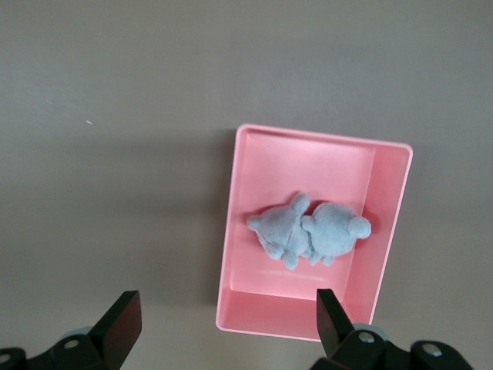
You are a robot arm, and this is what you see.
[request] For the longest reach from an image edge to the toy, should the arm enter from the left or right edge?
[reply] Left
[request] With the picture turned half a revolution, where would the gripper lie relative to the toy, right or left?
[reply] Right
